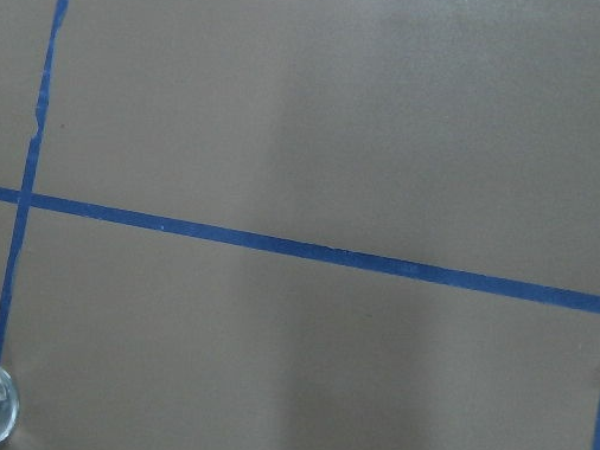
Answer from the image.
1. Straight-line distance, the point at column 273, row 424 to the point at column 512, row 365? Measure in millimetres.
152 millimetres
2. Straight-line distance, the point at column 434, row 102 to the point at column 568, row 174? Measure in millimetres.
88 millimetres
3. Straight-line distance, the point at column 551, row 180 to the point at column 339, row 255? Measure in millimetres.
133 millimetres
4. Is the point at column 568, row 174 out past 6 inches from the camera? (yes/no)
yes
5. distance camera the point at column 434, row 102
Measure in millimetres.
342 millimetres
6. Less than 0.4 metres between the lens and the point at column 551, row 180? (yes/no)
yes
